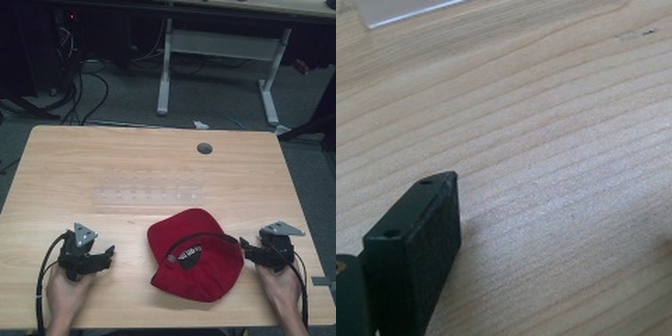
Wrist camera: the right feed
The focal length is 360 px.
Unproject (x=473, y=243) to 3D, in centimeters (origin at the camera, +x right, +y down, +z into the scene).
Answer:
(-1.2, 3.0, 14.1)

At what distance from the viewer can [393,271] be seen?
0.071m

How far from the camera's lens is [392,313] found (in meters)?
0.074

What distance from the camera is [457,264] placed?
0.136 m

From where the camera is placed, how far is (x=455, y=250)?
0.108m

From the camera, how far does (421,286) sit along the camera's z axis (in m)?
0.076

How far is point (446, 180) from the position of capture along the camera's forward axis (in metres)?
0.097

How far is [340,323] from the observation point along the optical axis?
5.4 cm

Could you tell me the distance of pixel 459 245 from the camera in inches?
4.82

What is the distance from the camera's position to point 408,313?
2.91 inches
